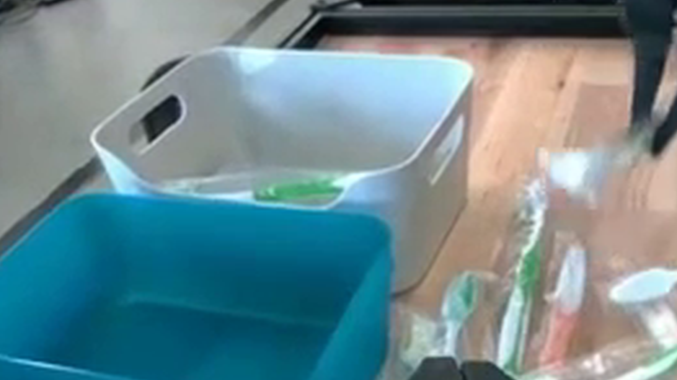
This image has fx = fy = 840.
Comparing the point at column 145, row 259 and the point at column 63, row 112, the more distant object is the point at column 63, row 112.
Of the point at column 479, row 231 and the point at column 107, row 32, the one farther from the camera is the point at column 107, row 32.
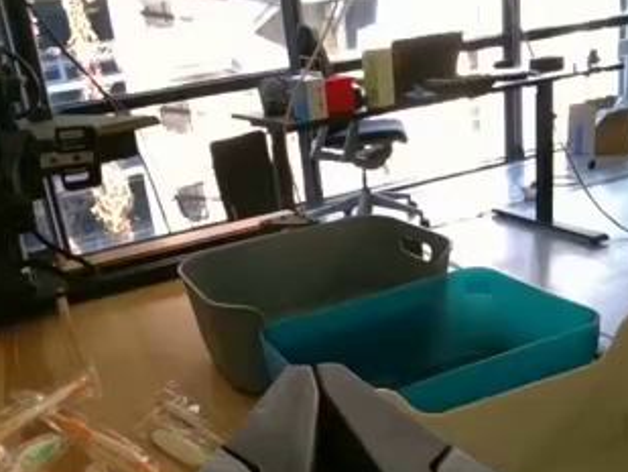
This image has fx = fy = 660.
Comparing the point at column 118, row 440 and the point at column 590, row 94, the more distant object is the point at column 590, row 94.
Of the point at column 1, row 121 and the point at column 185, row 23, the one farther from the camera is the point at column 185, row 23.
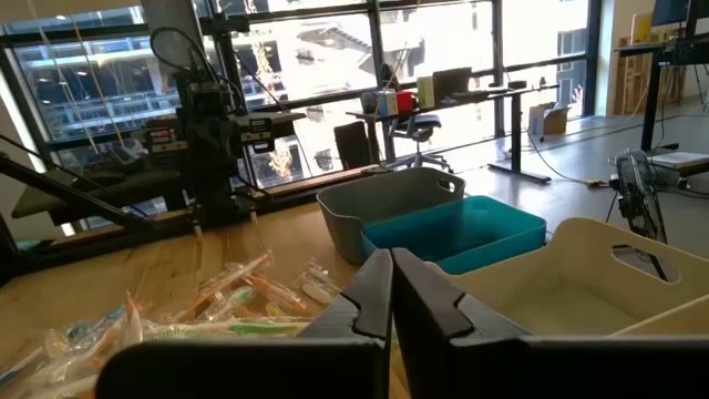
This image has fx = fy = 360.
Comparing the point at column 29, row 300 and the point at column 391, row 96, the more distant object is the point at column 391, row 96.
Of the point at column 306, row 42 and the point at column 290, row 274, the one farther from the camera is the point at column 306, row 42.
